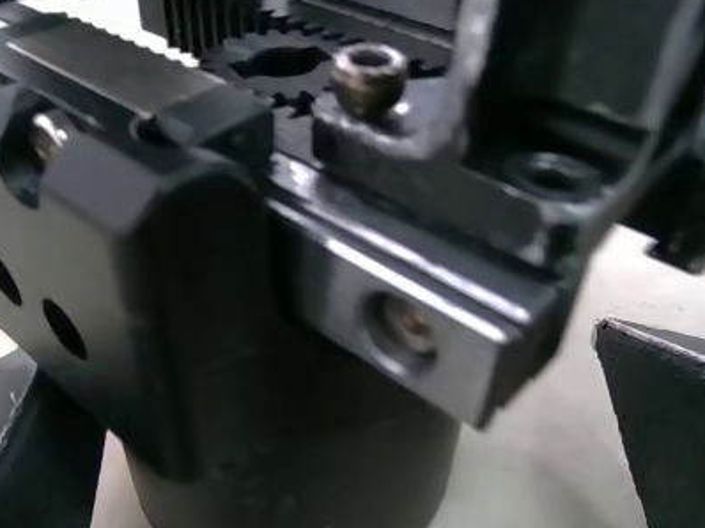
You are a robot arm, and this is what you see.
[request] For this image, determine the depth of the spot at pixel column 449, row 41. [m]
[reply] 0.071 m
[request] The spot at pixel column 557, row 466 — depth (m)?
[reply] 0.103 m
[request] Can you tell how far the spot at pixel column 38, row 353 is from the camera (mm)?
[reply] 64 mm
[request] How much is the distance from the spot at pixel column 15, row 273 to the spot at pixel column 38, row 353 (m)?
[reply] 0.009 m
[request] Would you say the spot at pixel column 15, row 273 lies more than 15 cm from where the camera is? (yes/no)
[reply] no
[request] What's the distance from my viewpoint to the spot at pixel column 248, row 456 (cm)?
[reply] 6.4 cm
